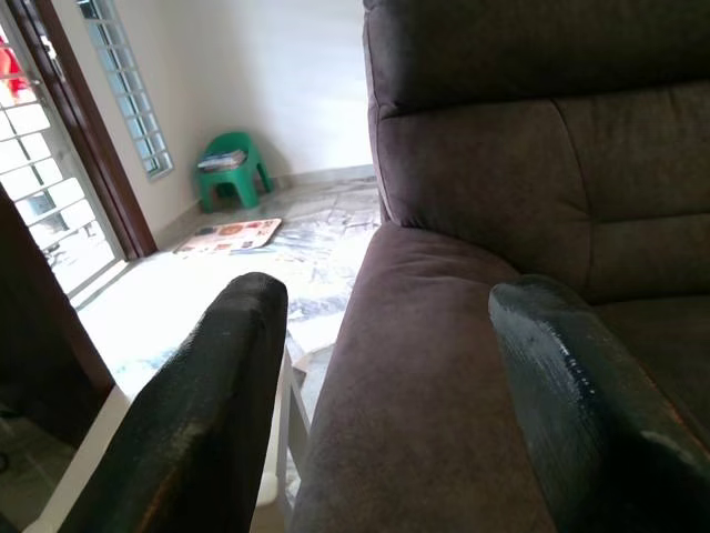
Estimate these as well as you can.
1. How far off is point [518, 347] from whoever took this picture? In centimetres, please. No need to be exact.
~8 centimetres
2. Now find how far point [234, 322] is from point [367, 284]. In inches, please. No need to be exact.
~21 inches
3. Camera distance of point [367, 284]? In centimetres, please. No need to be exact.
~62 centimetres
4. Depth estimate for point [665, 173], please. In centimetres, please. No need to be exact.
~65 centimetres
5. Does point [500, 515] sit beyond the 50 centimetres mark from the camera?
no
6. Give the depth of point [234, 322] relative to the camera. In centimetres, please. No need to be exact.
~8 centimetres
